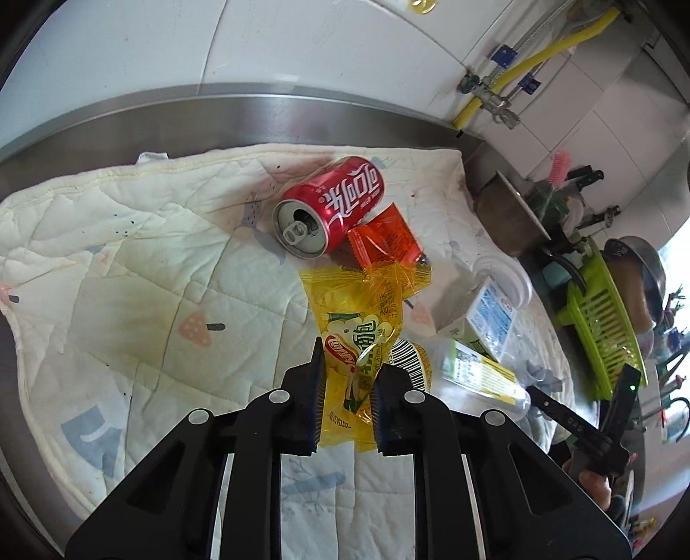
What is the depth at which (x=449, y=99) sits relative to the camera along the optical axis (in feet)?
1.12

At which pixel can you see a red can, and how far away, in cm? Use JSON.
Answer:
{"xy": [334, 204], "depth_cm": 19.7}

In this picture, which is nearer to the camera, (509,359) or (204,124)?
(204,124)

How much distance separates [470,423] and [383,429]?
0.03m

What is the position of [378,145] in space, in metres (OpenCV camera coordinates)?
(0.041, -0.172, 0.311)

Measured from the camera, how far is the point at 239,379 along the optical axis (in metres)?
0.16

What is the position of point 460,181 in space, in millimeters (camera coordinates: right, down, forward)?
(255, -219, 531)

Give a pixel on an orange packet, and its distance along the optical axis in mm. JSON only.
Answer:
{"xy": [383, 239], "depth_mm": 236}

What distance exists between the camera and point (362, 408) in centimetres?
10.2

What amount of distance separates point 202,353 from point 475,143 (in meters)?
0.66

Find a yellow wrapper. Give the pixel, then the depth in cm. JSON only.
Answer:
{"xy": [360, 318], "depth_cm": 10.4}

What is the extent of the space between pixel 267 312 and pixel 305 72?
8.29 inches

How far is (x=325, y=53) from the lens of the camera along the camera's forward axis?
0.17 meters

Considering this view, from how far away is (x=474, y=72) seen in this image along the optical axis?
0.29 m

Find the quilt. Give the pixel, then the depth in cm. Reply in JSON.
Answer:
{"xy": [129, 267], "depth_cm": 14.7}

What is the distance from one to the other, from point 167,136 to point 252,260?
123 mm

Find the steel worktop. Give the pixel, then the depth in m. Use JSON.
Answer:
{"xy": [258, 116], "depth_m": 0.172}

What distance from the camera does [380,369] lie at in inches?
3.88

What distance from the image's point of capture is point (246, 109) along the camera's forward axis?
0.16 metres

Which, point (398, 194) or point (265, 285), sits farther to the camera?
point (398, 194)

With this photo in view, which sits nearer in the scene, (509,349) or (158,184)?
(158,184)

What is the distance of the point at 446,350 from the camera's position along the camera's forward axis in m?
0.18
